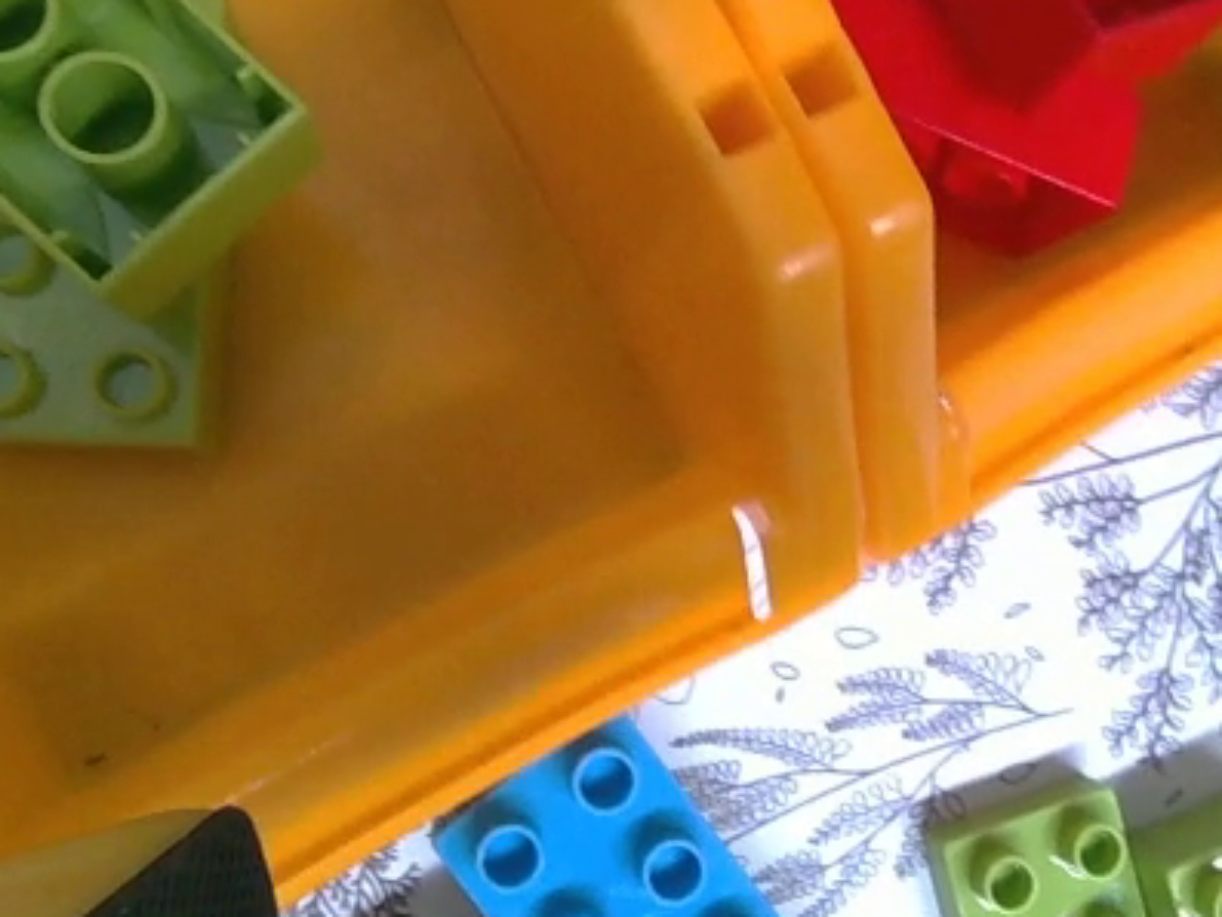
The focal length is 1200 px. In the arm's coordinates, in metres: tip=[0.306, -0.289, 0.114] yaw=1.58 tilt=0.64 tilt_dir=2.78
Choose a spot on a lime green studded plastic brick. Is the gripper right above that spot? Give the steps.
Lime green studded plastic brick: pixel (20, 26)
Spot straight below the gripper: (628, 741)
Error right in the image ≈ -0.074 m
Error up in the image ≈ 0.087 m
Image right, in the arm's axes = (cos(yaw), sin(yaw)) = (cos(1.58), sin(1.58)) = (-0.009, 1.000)
Image up, in the arm's axes = (-sin(yaw), cos(yaw)) = (-1.000, -0.009)
Move = error right × image right + error up × image up = -0.074 × (-0.009, 1.000) + 0.087 × (-1.000, -0.009) = (-0.086, -0.075) m
Target = tip + move = (0.306, -0.289) + (-0.086, -0.075) = (0.220, -0.364) m
Distance to move = √((-0.086)² + (-0.075)²) = 0.114 m
Lined up (within 0.02 m)? 0.114 ≥ 0.02, so no
